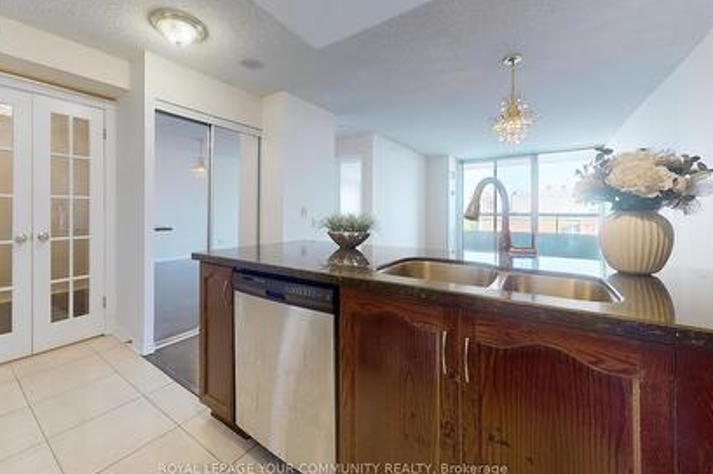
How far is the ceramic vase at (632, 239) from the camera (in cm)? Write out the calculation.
Edges: (600, 243), (674, 243)
Real size ≈ 25.7 cm
Size in the image = 674 - 600 = 74 px
Focal length ≈ 320 px
Depth = focal length * real size / size in the image = 320 * 25.7 / 74 = 111.1 cm
